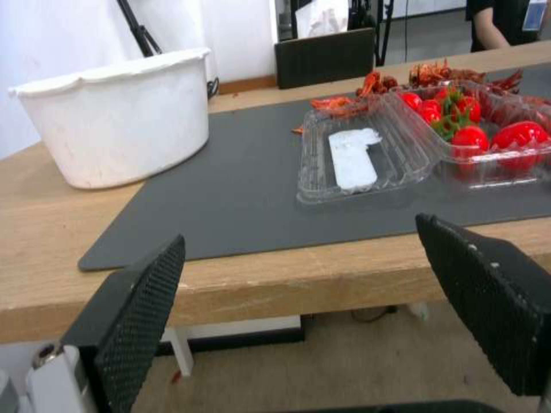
The picture puts pixel (419, 28) at a depth of two hundred thirty-five centimetres.
The distance from the camera to pixel (421, 53) is two hundred forty-two centimetres.
The distance between the lens and pixel (190, 176) is thirty-one centimetres.
Pixel (472, 280) appears at a camera distance of eight centimetres.
Of pixel (182, 32) and pixel (451, 131), the camera is farther from pixel (182, 32).
In camera coordinates, pixel (311, 90) has a depth of sixty centimetres.
Pixel (421, 53) and pixel (190, 176) are two hundred seventy-one centimetres apart.
